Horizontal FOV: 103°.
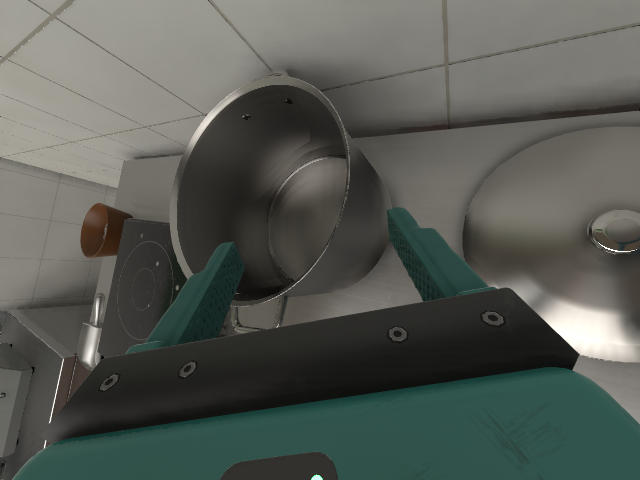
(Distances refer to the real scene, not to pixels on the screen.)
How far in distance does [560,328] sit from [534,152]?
0.197 metres

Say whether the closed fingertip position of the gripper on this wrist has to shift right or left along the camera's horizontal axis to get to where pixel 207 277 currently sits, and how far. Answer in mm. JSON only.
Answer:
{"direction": "left", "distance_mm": 49}

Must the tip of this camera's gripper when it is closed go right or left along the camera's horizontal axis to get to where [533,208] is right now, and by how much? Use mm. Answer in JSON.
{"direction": "right", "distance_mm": 240}

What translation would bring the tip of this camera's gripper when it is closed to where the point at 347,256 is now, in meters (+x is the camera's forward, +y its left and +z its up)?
(0.114, -0.034, -0.017)

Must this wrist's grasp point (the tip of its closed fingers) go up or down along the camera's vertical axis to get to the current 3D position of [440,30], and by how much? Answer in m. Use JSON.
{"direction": "up", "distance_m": 0.196}

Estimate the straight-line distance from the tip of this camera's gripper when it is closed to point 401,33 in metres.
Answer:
0.237

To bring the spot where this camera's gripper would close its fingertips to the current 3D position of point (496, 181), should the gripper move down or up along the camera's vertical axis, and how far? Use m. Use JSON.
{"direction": "up", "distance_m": 0.071}

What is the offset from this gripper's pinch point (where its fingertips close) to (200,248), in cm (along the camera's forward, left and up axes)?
(18.1, 15.3, -1.1)

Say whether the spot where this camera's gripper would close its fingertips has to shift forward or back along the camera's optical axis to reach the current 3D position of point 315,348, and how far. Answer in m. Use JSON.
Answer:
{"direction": "back", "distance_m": 0.094}

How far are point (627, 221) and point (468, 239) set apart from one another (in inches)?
5.03

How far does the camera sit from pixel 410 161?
37.8 cm

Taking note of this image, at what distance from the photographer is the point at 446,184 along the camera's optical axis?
0.350 meters

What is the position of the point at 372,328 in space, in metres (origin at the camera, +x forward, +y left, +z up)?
(0.060, -0.012, -0.021)

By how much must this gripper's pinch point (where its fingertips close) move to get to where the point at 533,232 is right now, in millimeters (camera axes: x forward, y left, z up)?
(122, -237, 8)

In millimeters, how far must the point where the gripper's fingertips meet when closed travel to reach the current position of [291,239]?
304

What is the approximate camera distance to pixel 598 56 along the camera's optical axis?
239 millimetres

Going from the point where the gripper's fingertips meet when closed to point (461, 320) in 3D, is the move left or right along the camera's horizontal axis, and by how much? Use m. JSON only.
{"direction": "right", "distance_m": 0.036}

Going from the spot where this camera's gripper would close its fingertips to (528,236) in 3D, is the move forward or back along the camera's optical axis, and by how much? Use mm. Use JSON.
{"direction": "forward", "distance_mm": 124}

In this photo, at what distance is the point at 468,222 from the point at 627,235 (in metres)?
0.129

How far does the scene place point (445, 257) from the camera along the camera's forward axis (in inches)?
3.77
